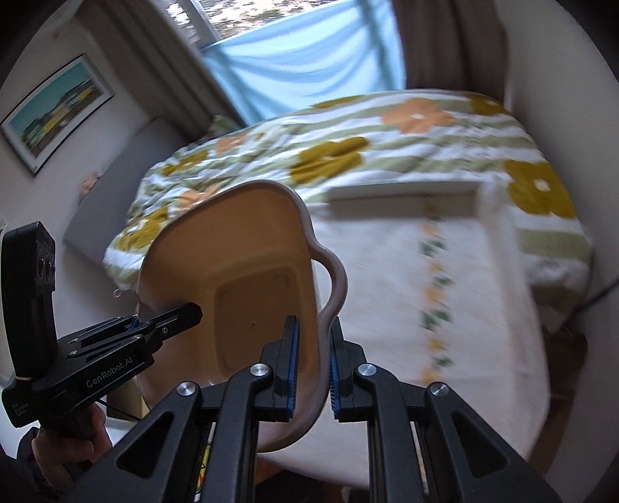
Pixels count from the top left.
Query: Is the surface at (x=305, y=372) or is the surface at (x=212, y=395) the farther one from the camera? Answer in a sentence.
Result: It would be the surface at (x=305, y=372).
Query: What depth would a depth sensor at the camera report for the surface at (x=241, y=219)? Report lengths in centimetres. Tell me briefly.
Result: Approximately 14.7 cm.
Query: What is the direct line distance between the surface at (x=472, y=381) and the surface at (x=212, y=395)? Report lengths in centimetres. Answer in a sentence.
Result: They're about 24.4 cm apart.
Query: Tell which is farther away: the surface at (x=127, y=177) or the surface at (x=472, y=381). Tell me briefly.
Result: the surface at (x=127, y=177)
Query: Does the surface at (x=324, y=359) appear closer to the camera than the surface at (x=370, y=275) in this picture?
Result: Yes.
Query: How far are the surface at (x=241, y=219) and the surface at (x=305, y=372) from each other? Report lengths in centimetres. Tell me briefly.
Result: About 10.4 cm, straight-line.
